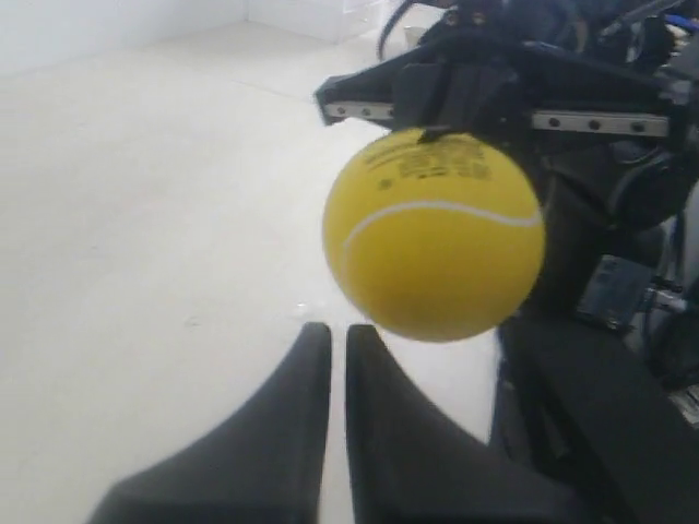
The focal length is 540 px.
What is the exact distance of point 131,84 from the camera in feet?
2.670

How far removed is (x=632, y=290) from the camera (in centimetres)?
43.6

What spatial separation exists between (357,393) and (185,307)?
0.359 m

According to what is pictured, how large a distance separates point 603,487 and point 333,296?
0.237 m

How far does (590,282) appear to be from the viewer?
1.450 ft

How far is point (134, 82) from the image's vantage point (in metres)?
0.825

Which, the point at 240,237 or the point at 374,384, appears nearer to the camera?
the point at 374,384

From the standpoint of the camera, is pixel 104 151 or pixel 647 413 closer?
pixel 647 413

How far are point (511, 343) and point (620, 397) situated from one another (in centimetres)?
8.5

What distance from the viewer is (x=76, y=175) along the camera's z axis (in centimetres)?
56.9

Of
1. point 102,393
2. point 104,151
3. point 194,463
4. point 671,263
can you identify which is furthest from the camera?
point 104,151

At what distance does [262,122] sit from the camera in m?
0.769

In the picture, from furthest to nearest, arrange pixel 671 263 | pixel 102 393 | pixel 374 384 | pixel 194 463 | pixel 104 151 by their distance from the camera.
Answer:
pixel 104 151, pixel 671 263, pixel 102 393, pixel 374 384, pixel 194 463

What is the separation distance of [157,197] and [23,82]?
14.58 inches

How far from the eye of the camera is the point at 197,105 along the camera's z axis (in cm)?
78.6

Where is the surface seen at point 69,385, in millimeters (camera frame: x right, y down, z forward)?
(-177, 94, 346)

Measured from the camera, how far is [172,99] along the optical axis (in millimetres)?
788

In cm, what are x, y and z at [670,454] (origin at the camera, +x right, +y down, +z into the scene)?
(21.6, 14.5, 36.3)

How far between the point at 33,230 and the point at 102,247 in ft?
0.208

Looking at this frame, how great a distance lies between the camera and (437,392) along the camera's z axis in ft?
1.287

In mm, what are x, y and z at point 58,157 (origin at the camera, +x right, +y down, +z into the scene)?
(-315, -87, 592)
